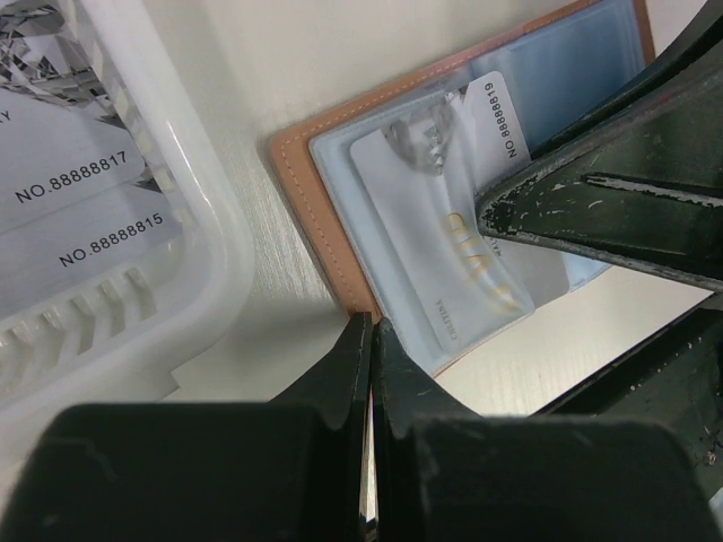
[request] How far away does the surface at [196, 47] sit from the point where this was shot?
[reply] 11.8 centimeters
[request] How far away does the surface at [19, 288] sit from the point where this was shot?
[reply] 10.0 centimeters
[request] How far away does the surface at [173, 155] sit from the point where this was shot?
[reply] 8.5 centimeters
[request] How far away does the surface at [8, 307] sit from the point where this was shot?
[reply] 10.0 centimeters
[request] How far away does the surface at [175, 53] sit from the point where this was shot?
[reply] 11.6 centimeters
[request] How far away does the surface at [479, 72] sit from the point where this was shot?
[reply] 14.7 centimeters
